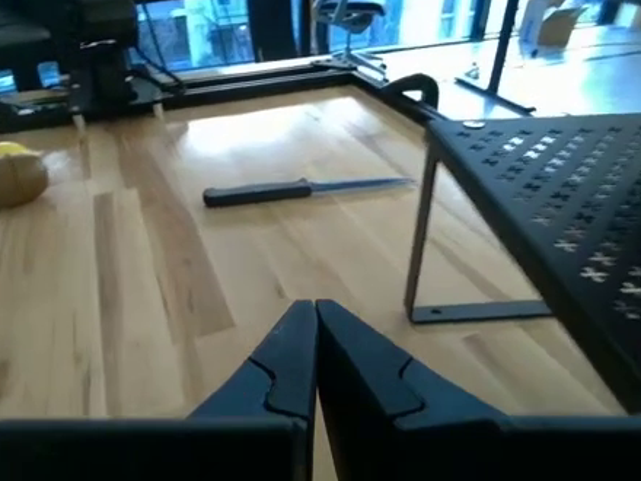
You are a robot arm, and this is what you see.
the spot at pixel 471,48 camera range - 390.5 cm
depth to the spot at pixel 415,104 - 66.1 cm
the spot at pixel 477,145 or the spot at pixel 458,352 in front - The spot at pixel 477,145
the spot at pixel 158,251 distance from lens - 38.8 cm
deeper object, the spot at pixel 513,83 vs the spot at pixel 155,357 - The spot at pixel 513,83
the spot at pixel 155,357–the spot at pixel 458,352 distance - 19.3 cm
